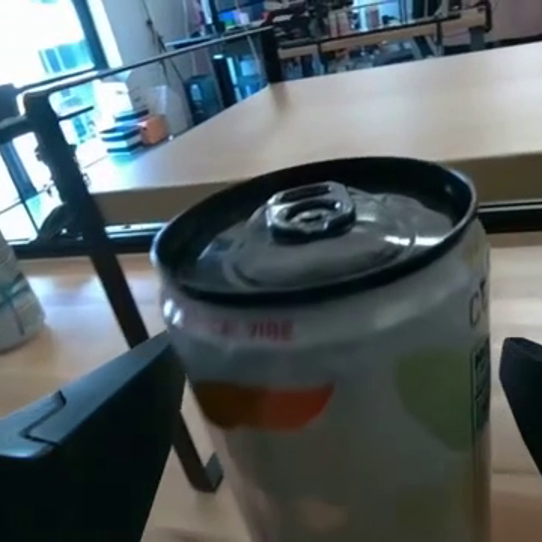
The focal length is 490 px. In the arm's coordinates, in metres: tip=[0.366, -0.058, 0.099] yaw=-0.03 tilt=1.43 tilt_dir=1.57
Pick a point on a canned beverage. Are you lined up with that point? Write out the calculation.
Canned beverage: at (324, 264)
Going straight down, the gripper lands at: (356, 353)
Gap right in the picture ≈ -0.002 m
Gap up in the picture ≈ -0.014 m (measured in the arm's xy plane; from this camera angle, the point appears above the landing spot)
Picture right, in the arm's axes = (cos(yaw), sin(yaw)) = (cos(-0.03), sin(-0.03)) = (1.000, -0.030)
Picture up, in the arm's axes = (-sin(yaw), cos(yaw)) = (0.030, 1.000)
Move = gap right × picture right + gap up × picture up = -0.002 × (1.000, -0.030) + (-0.014) × (0.030, 1.000) = (-0.002, -0.014) m
New position = tip + move = (0.366, -0.058) + (-0.002, -0.014) = (0.364, -0.072) m
Distance to move = √((-0.002)² + (-0.014)²) = 0.014 m
Lined up (within 0.02 m)? 0.014 < 0.02, so yes
